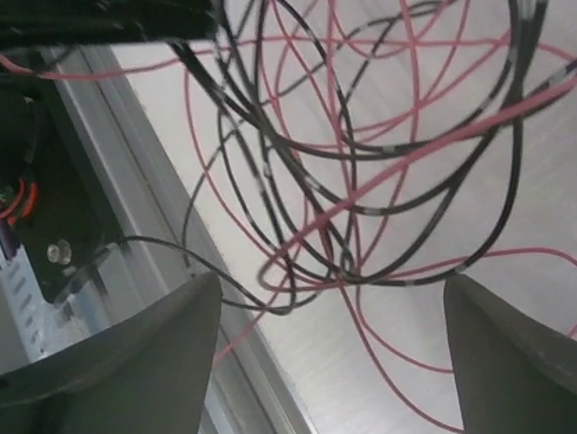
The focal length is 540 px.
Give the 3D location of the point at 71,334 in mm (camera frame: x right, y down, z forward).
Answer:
(-119, 65, 306)

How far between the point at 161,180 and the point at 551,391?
0.224 m

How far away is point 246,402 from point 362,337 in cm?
6.8

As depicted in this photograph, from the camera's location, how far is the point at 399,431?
0.189m

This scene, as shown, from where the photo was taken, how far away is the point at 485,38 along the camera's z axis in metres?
0.174

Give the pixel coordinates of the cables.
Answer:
[374,98]

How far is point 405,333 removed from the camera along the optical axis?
0.618 ft

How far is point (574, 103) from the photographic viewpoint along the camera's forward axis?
156mm

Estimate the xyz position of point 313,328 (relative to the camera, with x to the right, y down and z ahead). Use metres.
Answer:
(0.010, 0.044, 0.213)

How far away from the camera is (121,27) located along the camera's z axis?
0.281 ft

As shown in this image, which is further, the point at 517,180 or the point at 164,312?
the point at 517,180

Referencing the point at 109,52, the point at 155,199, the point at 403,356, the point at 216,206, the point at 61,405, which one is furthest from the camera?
the point at 109,52

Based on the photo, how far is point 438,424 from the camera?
0.587 feet

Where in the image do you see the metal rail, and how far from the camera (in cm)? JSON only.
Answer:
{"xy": [145, 185], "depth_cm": 27.8}

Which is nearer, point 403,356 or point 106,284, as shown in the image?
point 403,356

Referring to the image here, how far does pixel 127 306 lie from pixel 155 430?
190mm

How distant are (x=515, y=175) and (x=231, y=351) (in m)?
0.141

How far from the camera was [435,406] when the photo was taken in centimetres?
18.1

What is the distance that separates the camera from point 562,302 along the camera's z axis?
0.513 feet
